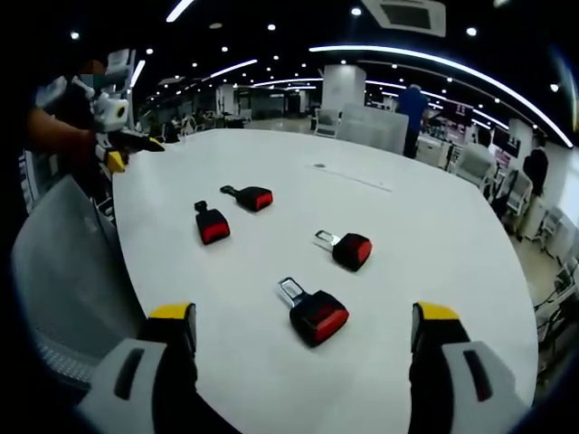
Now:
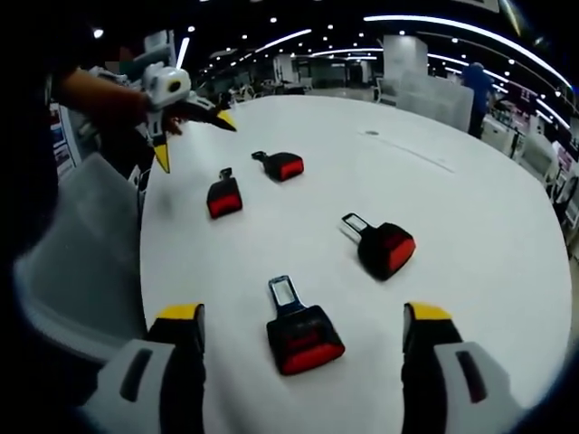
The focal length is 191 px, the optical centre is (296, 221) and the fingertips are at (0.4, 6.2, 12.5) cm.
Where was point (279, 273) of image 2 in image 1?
[283, 276]
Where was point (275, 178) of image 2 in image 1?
[249, 209]
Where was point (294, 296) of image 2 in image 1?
[300, 288]
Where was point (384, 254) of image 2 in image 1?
[353, 253]
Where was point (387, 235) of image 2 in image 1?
[351, 241]
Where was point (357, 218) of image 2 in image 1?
[326, 233]
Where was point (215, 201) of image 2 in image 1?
[206, 229]
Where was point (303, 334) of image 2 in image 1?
[321, 308]
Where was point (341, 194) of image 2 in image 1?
[306, 219]
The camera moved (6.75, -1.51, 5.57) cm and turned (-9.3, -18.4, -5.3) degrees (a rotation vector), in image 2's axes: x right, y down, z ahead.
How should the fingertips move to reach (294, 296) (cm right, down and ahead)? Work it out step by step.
Match in image 1: (300, 288)
Lens distortion: small
With the camera's turn undone = (300, 288) rotated by (9.3, 18.4, 5.3) degrees = (357, 260)
Shift in x = 357 - 294 = 63 px
Pixels from centre = 357 - 296 = 61 px
Depth = (focal length · move right - pixels from centre · move ahead) / shift = (191 · 6.75 - 61 · 5.57) / 63 = (1289.25 - 339.77) / 63 = 949.48 / 63 = 15.1 cm
Right of the camera ≈ -0.2 cm
Down from the camera ≈ 6.3 cm
Offset = (right, down, depth) - fingertips = (-0.2, 6.3, 15.1) - (0.4, 6.2, 12.5) = (-0.6, 0.1, 2.6) cm
Would closing now pinch that exact spot? no
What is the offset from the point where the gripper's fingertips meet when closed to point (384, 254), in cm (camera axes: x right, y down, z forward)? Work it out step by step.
Match in image 1: (353, 253)
Lens distortion: too large to triangulate
Depth by eye ≈ 15.4 cm
Right of the camera ≈ 7.8 cm
Down from the camera ≈ 3.0 cm
Offset = (right, down, depth) - fingertips = (7.8, 3.0, 15.4) - (0.4, 6.2, 12.5) = (7.4, -3.2, 2.9) cm
Would closing now pinch that exact spot? no
